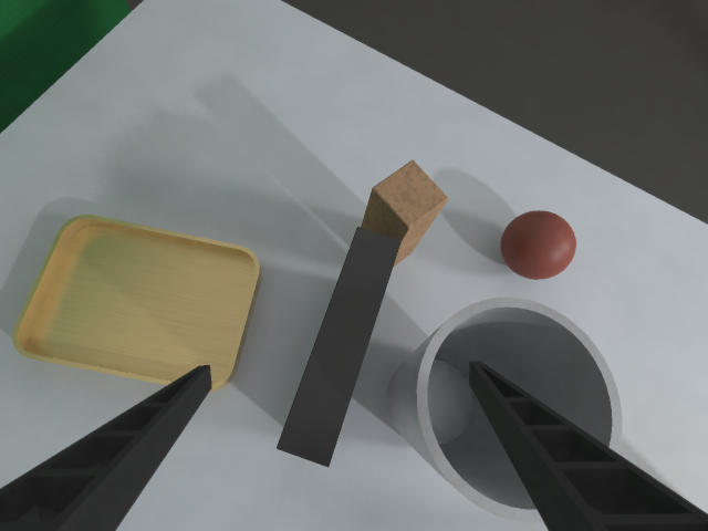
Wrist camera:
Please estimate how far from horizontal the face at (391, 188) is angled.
0°
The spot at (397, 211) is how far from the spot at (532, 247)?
12.7 cm
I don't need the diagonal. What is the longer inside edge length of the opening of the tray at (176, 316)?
14.8 cm
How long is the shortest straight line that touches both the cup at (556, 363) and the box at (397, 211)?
6.1 cm
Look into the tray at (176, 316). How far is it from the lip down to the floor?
1.4 cm
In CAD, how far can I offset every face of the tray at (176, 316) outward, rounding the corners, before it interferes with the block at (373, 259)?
5.2 cm
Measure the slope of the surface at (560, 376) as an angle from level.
86°
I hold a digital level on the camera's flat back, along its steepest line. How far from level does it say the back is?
19°
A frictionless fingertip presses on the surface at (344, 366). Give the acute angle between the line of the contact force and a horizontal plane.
90°
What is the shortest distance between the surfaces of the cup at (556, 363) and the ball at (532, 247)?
8.4 cm
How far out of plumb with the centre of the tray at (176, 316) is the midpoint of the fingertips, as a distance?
14.9 cm
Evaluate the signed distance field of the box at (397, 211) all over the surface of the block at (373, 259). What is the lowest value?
1.5 cm
